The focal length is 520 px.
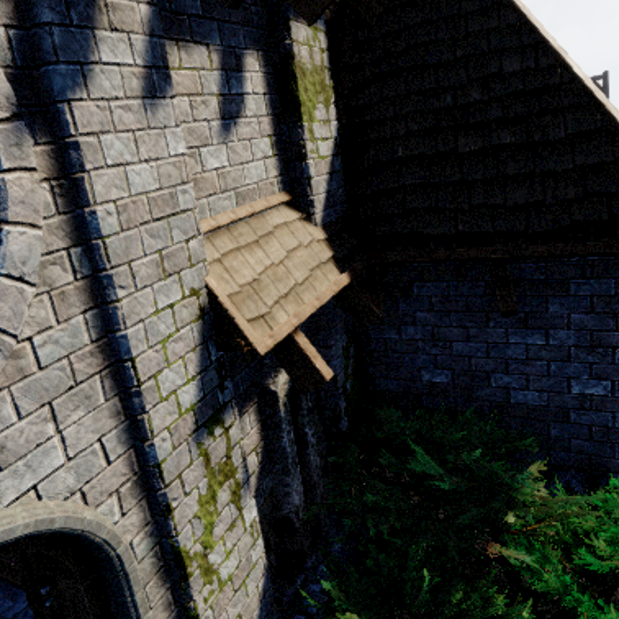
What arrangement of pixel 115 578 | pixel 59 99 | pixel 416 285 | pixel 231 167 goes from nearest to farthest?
pixel 59 99, pixel 115 578, pixel 231 167, pixel 416 285

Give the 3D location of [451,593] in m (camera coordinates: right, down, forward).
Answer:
(1.20, 2.49, 4.84)

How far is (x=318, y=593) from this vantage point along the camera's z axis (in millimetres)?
5243

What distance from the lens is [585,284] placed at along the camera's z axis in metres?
5.77

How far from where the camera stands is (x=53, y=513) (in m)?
2.55

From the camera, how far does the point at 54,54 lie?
2536mm

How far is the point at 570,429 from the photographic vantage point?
635cm

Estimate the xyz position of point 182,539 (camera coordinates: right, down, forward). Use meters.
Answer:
(-0.89, 1.57, 3.52)

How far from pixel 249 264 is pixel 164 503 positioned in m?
1.94

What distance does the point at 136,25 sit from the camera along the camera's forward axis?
3.07 metres

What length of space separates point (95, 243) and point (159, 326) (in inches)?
27.9

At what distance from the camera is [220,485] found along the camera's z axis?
12.9ft

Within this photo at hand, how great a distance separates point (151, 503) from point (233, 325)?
1329 millimetres

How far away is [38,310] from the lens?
2.57m

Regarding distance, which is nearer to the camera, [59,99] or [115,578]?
[59,99]

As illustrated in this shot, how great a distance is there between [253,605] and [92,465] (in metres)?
2.27

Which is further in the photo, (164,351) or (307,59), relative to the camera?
(307,59)

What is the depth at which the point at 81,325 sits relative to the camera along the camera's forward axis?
283 centimetres

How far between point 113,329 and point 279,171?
110 inches

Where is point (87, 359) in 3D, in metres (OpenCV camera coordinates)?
(-1.29, 0.29, 2.88)

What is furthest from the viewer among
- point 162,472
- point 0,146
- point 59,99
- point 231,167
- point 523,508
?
point 523,508

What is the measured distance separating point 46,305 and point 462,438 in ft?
15.3

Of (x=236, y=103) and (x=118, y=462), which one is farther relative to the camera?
(x=236, y=103)
